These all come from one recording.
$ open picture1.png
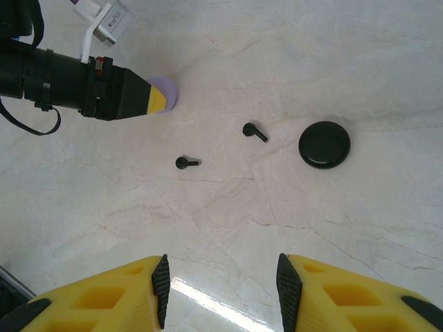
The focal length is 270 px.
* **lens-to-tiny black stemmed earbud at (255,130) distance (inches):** 12.2
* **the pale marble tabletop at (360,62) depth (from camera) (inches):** 11.2
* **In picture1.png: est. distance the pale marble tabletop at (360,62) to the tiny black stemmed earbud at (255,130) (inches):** 5.1
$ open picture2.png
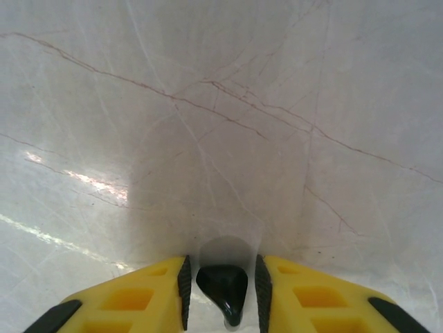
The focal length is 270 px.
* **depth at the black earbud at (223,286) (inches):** 3.4
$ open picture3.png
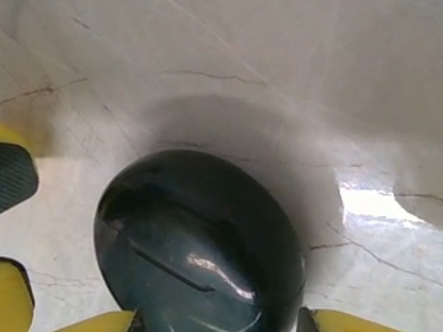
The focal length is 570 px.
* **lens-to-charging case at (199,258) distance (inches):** 4.4
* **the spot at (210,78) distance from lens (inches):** 4.5
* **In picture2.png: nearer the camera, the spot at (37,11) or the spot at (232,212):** spot at (37,11)
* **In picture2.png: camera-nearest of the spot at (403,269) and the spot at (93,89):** spot at (93,89)
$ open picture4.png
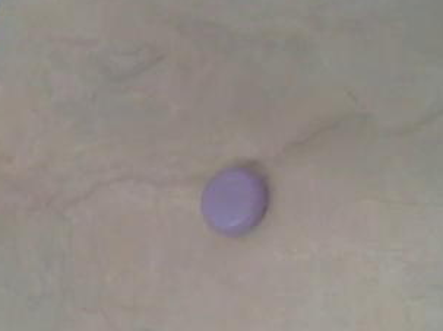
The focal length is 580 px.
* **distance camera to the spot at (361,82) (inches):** 16.3
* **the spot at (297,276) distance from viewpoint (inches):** 15.2
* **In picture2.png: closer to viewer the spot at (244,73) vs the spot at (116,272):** spot at (244,73)
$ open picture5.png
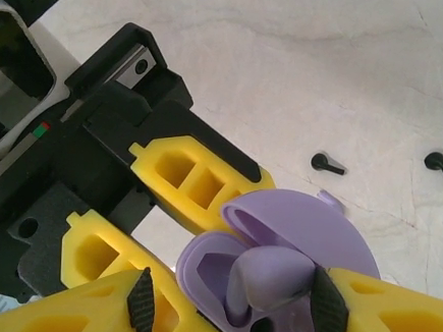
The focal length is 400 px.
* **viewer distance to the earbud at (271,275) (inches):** 3.6
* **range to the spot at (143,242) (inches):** 17.9
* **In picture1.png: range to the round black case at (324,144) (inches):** 10.5
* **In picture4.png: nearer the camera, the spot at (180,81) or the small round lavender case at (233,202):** small round lavender case at (233,202)
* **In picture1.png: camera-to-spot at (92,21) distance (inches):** 11.3
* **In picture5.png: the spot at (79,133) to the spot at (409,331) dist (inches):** 4.0
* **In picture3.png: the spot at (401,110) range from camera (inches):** 3.8
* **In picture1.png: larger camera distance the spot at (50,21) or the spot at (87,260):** spot at (50,21)
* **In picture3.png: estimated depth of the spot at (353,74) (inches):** 3.9
